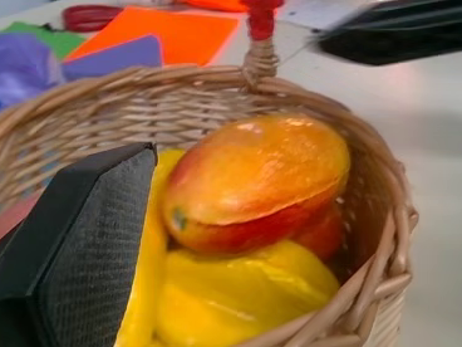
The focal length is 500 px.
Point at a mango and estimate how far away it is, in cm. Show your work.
Pixel: (259, 179)
Endpoints: (168, 180), (345, 188)
Size in the image = sqrt((345 - 168)**2 + (188 - 180)**2) = 177 px
Actual size ~ 8.0 cm
Depth = focal length * actual size / size in the image = 500 * 8.0 / 177 = 22.6 cm
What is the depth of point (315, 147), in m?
0.225
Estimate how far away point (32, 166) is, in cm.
24.8
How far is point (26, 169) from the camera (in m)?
0.245
